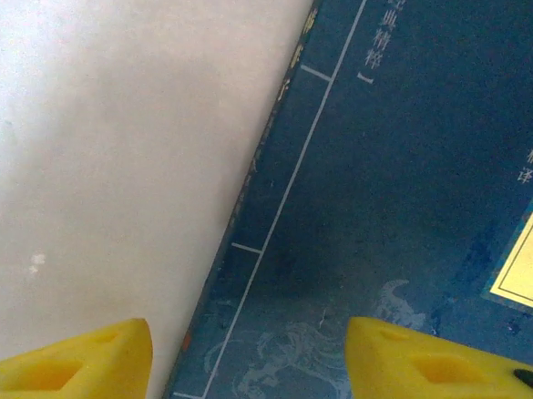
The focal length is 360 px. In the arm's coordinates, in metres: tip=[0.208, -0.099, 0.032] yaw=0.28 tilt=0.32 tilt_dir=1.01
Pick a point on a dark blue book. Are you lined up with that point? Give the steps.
Dark blue book: at (387, 187)
Going straight down, the gripper lands at: (241, 322)
Gap right in the image ≈ 0.039 m
Gap up in the image ≈ 0.037 m
Image right, in the arm's axes = (cos(yaw), sin(yaw)) = (cos(0.28), sin(0.28)) = (0.961, 0.276)
Image up, in the arm's axes = (-sin(yaw), cos(yaw)) = (-0.276, 0.961)
Move = gap right · image right + gap up · image up = 0.039 · (0.961, 0.276) + 0.037 · (-0.276, 0.961) = (0.027, 0.046) m
New position = tip + move = (0.208, -0.099) + (0.027, 0.046) = (0.235, -0.053) m
Length of the move = √(0.027² + 0.046²) = 0.053 m
Lined up (within 0.02 m)? 0.053 ≥ 0.02, so no
